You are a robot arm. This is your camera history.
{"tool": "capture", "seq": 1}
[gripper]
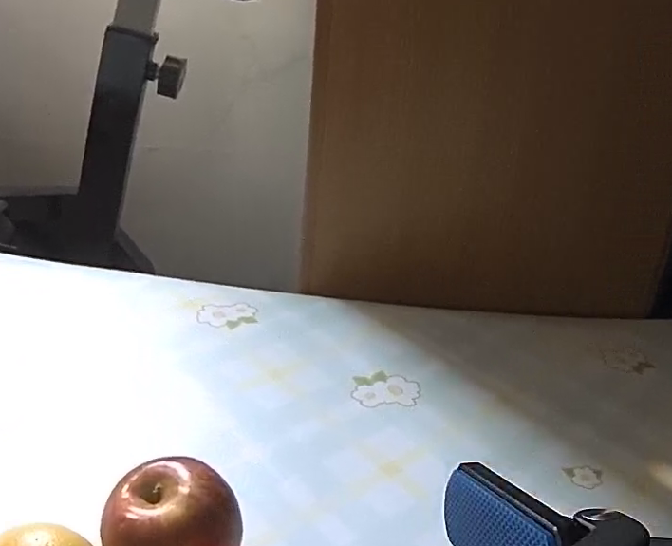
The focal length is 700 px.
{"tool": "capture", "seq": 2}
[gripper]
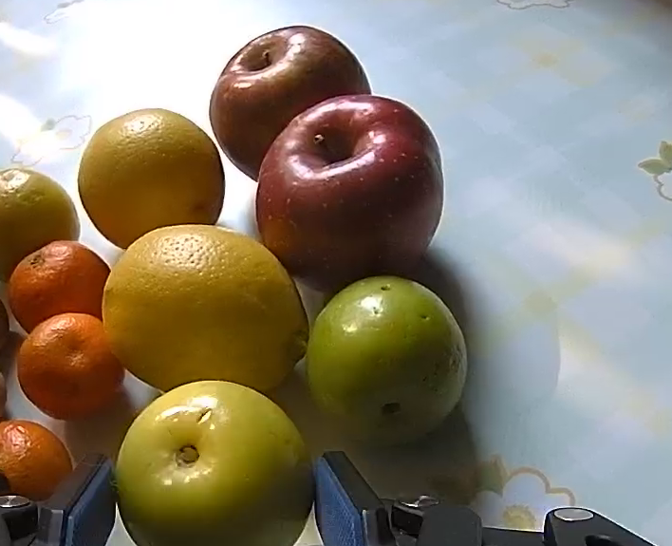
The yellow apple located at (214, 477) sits 128 mm from the camera.
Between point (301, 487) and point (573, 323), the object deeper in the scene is point (573, 323).
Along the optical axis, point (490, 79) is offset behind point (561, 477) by 131 mm.
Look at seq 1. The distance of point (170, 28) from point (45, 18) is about 218 mm.
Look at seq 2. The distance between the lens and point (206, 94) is 350 mm.
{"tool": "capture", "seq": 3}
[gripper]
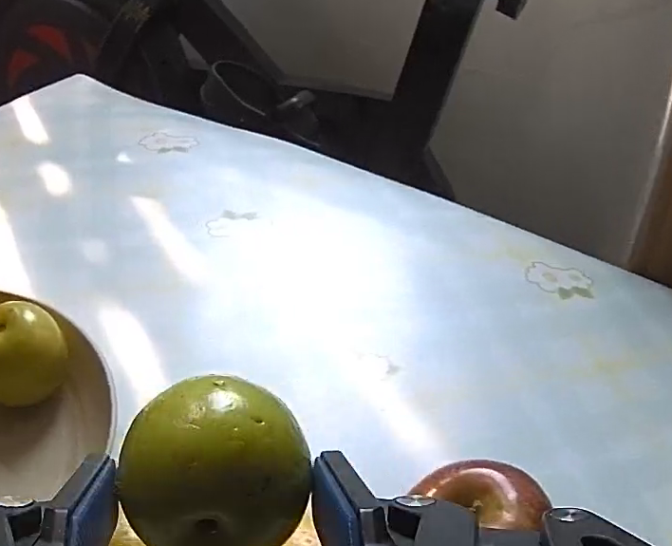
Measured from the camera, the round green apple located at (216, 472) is 126 mm away.
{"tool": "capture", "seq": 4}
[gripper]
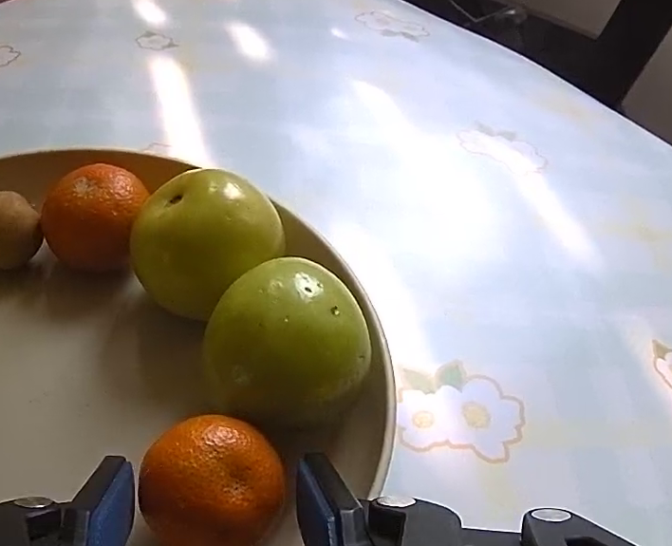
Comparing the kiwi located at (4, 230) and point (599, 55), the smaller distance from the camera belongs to the kiwi located at (4, 230).
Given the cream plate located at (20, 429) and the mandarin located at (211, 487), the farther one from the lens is the cream plate.
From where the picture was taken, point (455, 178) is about 309 mm away.
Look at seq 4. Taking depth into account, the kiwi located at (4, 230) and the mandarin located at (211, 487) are 121 mm apart.
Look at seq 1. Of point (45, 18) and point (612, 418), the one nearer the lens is point (612, 418).
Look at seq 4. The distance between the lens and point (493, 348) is 240 mm.
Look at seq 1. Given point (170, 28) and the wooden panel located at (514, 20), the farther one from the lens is point (170, 28).
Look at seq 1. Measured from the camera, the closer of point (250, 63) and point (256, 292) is point (256, 292).
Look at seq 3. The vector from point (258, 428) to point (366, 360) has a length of 231 mm.
